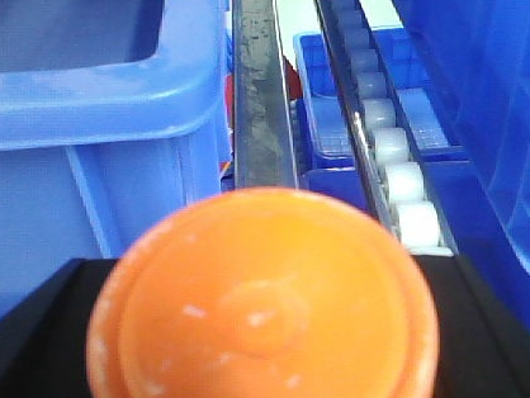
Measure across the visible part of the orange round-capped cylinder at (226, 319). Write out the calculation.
Actual size ≈ 4.4 cm
Edge pixels: (90, 319), (438, 319)
Size in pixels = 438 - 90 = 348 px
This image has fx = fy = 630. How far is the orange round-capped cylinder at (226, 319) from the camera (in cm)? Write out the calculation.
Distance = focal length · actual size / size in pixels = 630 · 4.4 / 348 = 8.0 cm
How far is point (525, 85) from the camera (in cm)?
30.6
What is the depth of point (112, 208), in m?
0.204
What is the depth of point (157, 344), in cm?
7.7
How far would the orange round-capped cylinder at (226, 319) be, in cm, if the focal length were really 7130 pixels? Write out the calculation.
Distance = focal length · actual size / size in pixels = 7130 · 4.4 / 348 = 90.1 cm
